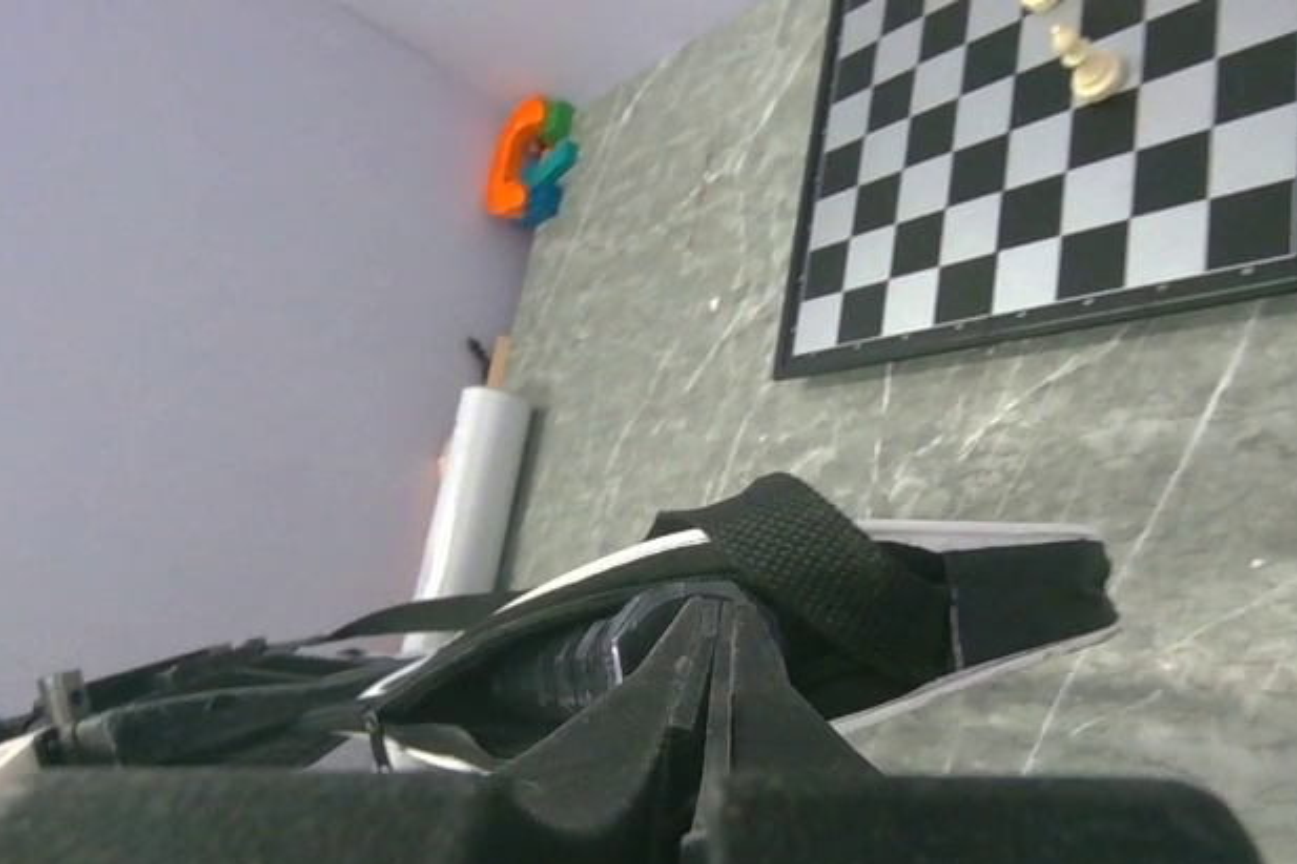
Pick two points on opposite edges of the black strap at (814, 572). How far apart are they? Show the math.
True span ~ 1.9 cm
Edge pixels: (791, 613), (847, 517)
Span in pixels = sqrt((847 - 791)**2 + (613 - 517)**2) = 111 px
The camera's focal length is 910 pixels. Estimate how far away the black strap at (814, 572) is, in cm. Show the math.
Depth = focal length * true span / span in pixels = 910 * 1.9 / 111 = 15.6 cm
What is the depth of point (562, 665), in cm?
21.4
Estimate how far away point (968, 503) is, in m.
0.481
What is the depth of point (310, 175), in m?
0.842
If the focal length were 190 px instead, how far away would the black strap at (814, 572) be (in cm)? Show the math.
Depth = focal length * true span / span in pixels = 190 * 1.9 / 111 = 3.3 cm
